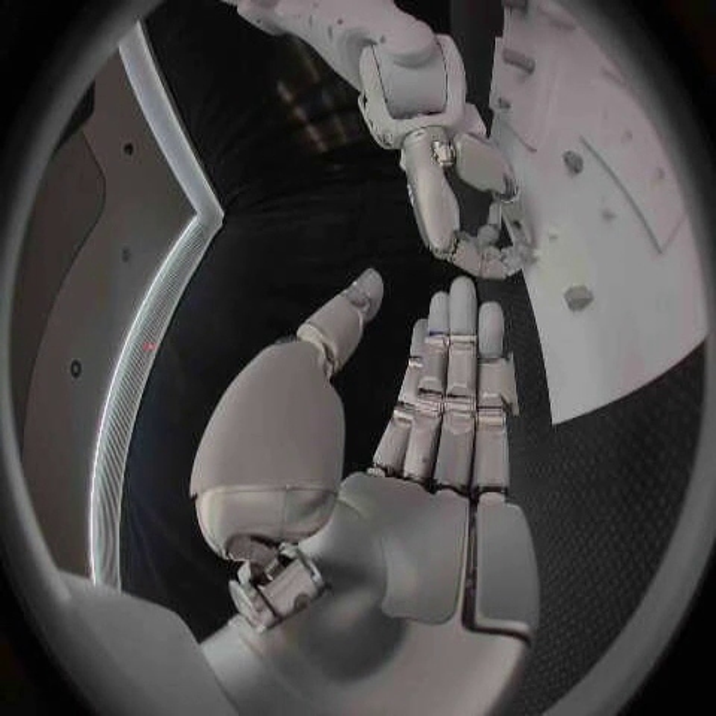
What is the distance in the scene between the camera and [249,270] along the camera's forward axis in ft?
3.35

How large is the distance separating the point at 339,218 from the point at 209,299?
86.0 centimetres

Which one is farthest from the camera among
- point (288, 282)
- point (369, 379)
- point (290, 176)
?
point (290, 176)

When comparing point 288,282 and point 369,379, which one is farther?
point 288,282

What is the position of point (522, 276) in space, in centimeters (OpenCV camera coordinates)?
(22.8, -9.2, 22.5)

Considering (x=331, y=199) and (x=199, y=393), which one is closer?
(x=199, y=393)

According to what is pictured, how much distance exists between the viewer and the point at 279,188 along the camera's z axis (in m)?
1.30

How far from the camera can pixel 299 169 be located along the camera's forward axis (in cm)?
118.6

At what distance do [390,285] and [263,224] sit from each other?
1.04 meters

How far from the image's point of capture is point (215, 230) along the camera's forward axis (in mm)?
1333

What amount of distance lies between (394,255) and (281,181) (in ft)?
3.60

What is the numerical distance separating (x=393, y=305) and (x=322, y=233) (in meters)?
0.58

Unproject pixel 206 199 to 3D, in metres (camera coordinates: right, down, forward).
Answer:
(-1.260, -1.038, 1.175)

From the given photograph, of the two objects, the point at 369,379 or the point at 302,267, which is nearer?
the point at 369,379

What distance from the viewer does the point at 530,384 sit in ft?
0.70

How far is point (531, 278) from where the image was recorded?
199 mm

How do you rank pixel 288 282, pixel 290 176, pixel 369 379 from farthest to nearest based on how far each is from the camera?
pixel 290 176, pixel 288 282, pixel 369 379

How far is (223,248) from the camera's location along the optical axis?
121.3 cm

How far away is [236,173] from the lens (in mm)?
1157

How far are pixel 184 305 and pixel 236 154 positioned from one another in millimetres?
947

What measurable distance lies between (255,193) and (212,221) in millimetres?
419

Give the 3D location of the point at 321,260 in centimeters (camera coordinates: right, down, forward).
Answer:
(-19.7, -38.6, 94.9)

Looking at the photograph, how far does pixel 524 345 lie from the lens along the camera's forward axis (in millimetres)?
231
